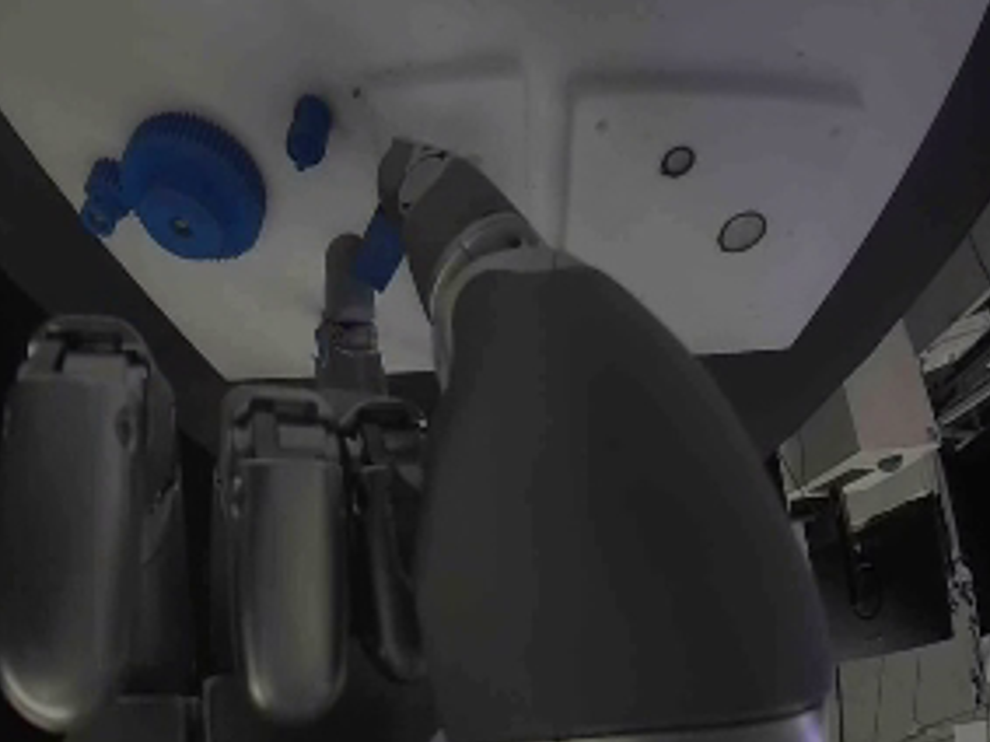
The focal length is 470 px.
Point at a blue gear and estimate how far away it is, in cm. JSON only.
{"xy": [176, 183], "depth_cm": 15.5}
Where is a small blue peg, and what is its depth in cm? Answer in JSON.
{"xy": [313, 127], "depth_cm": 14.6}
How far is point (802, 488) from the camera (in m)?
1.136
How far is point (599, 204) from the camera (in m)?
0.173
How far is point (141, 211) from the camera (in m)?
0.160
